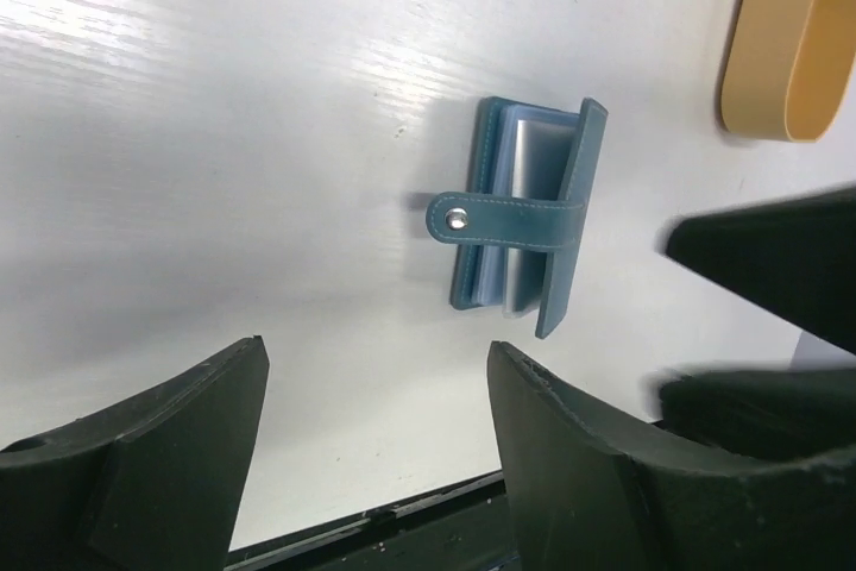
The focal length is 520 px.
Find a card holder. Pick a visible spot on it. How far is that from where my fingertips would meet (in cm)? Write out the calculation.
Where the fingertips would meet: at (378, 349), depth: about 14.9 cm
Card holder: at (480, 219), depth: about 21.7 cm
Ahead = object depth - fingertip depth = 21.7 - 14.9 = 6.8 cm
Right of the fingertips: about 4.1 cm
Down from the fingertips: about -4.7 cm
Distance = sqrt(ahead^2 + right^2 + down^2) = sqrt(6.8^2 + 4.1^2 + (-4.7)^2) = 9.2 cm
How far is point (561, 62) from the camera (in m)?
0.261
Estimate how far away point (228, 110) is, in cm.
17.6
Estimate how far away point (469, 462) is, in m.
0.316
